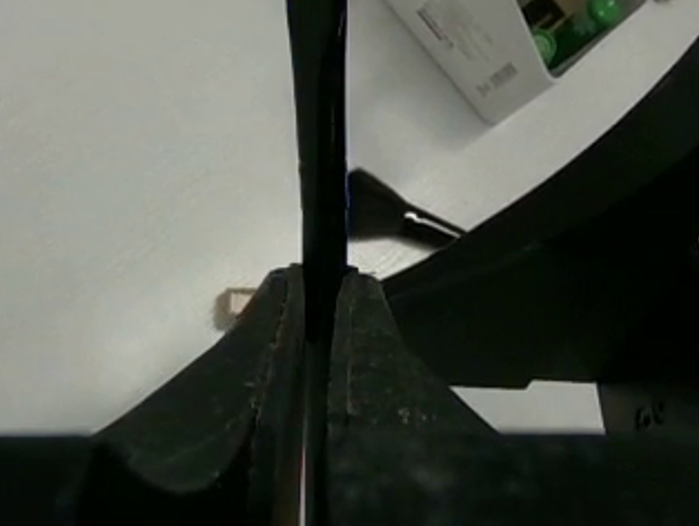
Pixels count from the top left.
**Question:** Of the spot at column 528, row 424 and the spot at column 508, row 313, is the latter farther from the camera? Answer yes or no.
**Answer:** no

**Question:** Of the spot at column 214, row 355 and the spot at column 156, row 123, is the latter farther from the camera? Answer yes or no.
**Answer:** yes

**Question:** Of the spot at column 335, row 25 and the spot at column 214, row 61, is the latter farther from the camera? Answer yes or no.
**Answer:** yes

**Question:** How far is the spot at column 170, row 333 from me, looking through this camera?
**Answer:** Estimated at 0.424 m.

**Question:** How far is it from the spot at column 214, row 355 over to the spot at column 528, row 424?
**Answer:** About 0.389 m, straight-line.

**Question:** how far away is the spot at column 156, row 123 from the spot at column 170, row 333
**Answer:** About 0.106 m apart.

